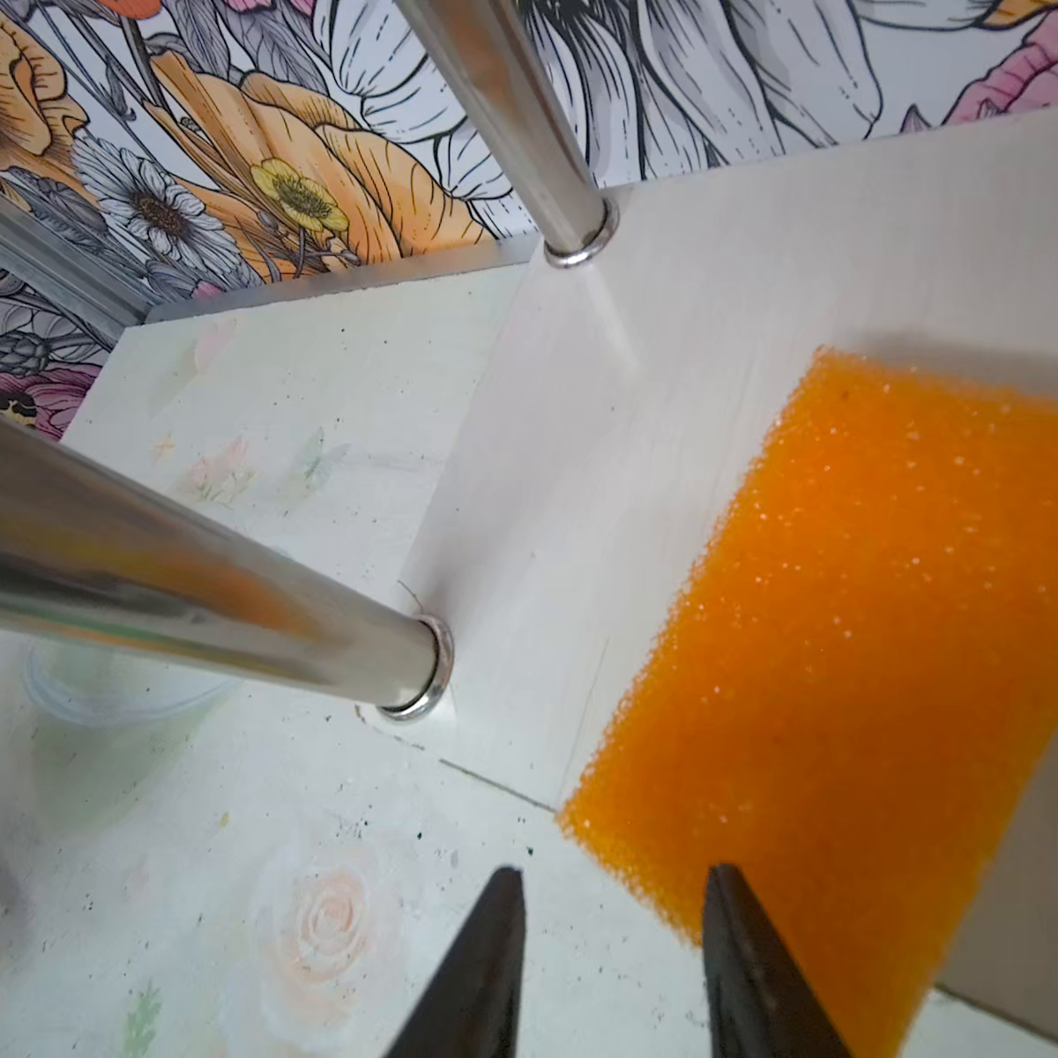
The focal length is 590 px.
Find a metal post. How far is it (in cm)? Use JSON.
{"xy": [508, 119], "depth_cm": 18.0}
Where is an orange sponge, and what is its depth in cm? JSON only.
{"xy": [843, 707], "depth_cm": 11.1}
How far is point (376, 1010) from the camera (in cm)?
21.8
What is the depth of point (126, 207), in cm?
49.0
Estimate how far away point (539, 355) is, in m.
0.211
